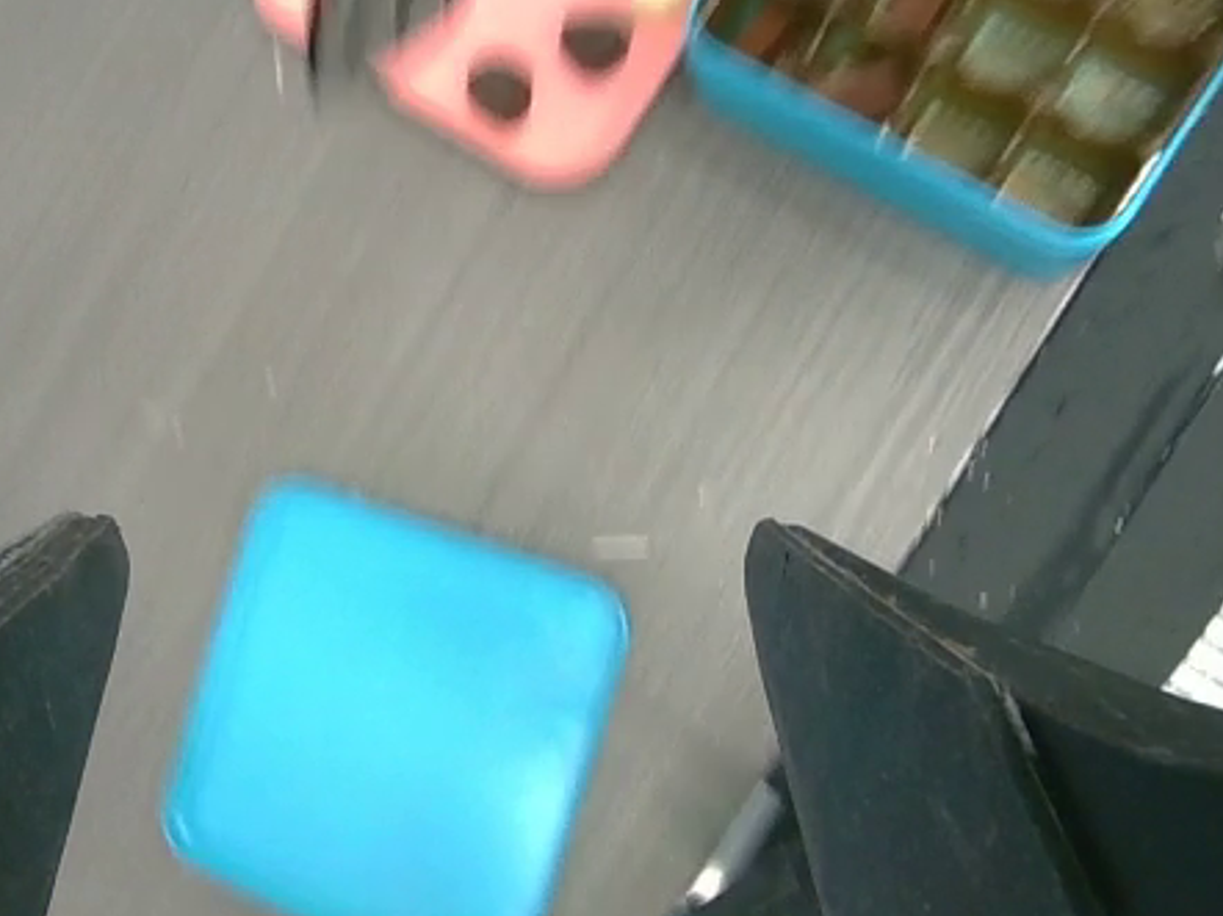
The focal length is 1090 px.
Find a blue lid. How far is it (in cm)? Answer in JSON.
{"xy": [394, 726], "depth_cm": 49.3}
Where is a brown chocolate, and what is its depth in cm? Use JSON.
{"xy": [499, 87], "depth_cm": 50.5}
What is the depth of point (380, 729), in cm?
49.5
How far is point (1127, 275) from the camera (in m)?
0.430
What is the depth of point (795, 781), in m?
0.130
